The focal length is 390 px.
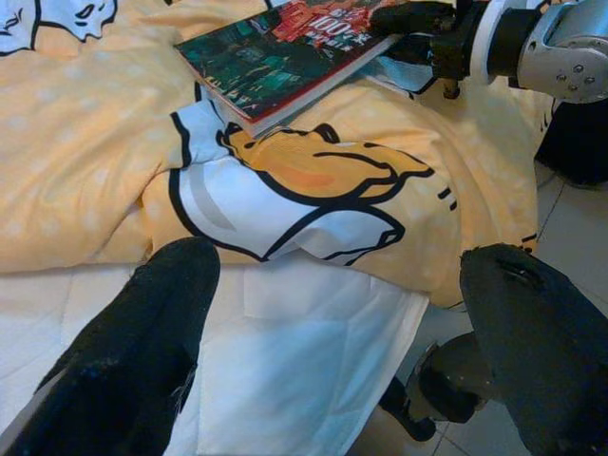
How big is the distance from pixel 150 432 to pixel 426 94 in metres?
0.369

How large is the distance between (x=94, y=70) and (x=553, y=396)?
320 millimetres

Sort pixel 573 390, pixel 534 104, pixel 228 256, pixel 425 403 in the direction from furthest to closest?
pixel 425 403 → pixel 534 104 → pixel 228 256 → pixel 573 390

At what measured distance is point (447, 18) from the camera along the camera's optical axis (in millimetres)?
288

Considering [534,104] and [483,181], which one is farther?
[534,104]

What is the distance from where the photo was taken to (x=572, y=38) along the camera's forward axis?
0.793 ft

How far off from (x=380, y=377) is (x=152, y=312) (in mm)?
329

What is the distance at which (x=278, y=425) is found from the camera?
0.276 meters

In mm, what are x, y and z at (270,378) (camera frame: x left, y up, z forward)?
(26, -103, 273)

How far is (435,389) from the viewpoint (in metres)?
0.507

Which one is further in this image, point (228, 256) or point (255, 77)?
point (255, 77)

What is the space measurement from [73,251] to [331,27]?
0.945ft

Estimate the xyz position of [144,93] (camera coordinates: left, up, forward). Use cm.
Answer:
(11.4, 9.8, 27.1)

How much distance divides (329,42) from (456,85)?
119mm

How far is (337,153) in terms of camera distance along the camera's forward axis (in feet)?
0.871

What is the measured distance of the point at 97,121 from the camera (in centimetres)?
25.4

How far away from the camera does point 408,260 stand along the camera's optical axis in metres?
0.308

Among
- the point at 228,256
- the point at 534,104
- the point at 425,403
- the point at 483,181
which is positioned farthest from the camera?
the point at 425,403

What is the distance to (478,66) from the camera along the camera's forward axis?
0.918ft

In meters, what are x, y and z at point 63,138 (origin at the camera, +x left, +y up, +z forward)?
(0.157, 0.061, 0.249)

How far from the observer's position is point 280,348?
0.279 meters

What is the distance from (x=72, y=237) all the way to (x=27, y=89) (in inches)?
4.60

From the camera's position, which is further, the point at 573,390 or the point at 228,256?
the point at 228,256
